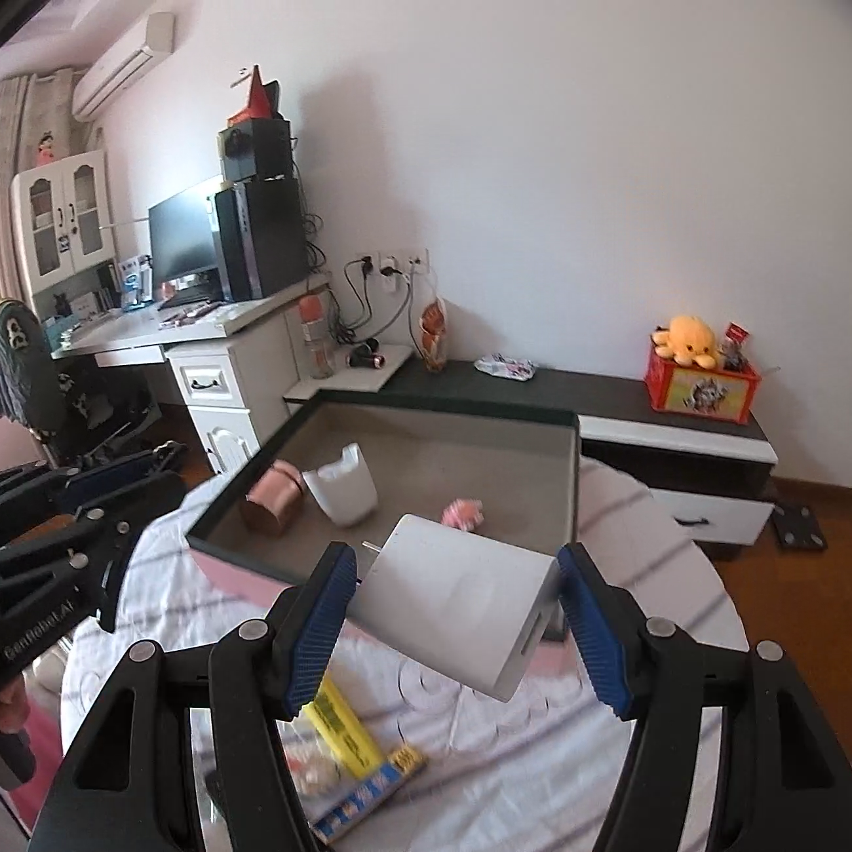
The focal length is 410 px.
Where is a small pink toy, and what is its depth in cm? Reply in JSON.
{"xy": [463, 513], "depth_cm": 31.8}
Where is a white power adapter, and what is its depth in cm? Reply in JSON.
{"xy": [461, 607], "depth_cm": 9.5}
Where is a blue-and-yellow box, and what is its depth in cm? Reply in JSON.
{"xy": [373, 790], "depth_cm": 15.4}
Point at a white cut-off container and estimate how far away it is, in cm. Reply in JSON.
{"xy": [341, 493], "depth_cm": 32.0}
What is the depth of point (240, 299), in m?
1.061
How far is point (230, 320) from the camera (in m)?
0.902
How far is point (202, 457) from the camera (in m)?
1.634
